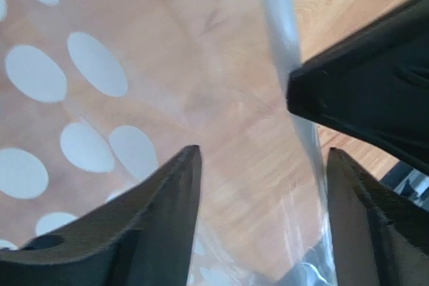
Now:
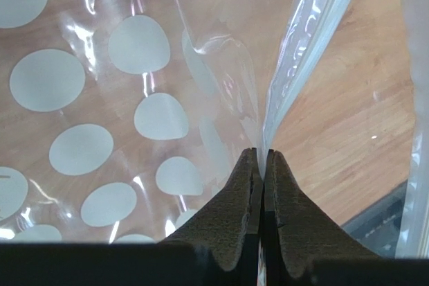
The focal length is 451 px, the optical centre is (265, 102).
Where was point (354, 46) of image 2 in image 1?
[236, 44]
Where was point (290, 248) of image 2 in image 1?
on the gripper
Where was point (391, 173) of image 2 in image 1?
hidden
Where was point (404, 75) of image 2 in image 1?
hidden
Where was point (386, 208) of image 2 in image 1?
hidden
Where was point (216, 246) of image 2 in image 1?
on the gripper
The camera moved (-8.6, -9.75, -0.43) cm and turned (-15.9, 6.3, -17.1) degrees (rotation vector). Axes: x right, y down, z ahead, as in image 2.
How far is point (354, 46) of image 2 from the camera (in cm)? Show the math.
In image 1: (236, 44)
Lens distortion: small
Corrected for the turn = (236, 44) rotated by (15.9, -6.3, 17.1) degrees = (222, -106)
Disparity in y = -106 − 46 = -152 px
Pixels from centre = -106 − 102 = -208 px
Depth = (focal length × move down − pixels from centre × move ahead) / disparity = (451 × (-9.75) − (-208) × (-0.43)) / (-152) = (-4397.25 − 89.44) / (-152) = -4486.69 / (-152) = 29.5 cm
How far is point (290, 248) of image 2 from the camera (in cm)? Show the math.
In image 1: it moves with the camera, so can't triangulate
Estimated depth ≈ 7.2 cm
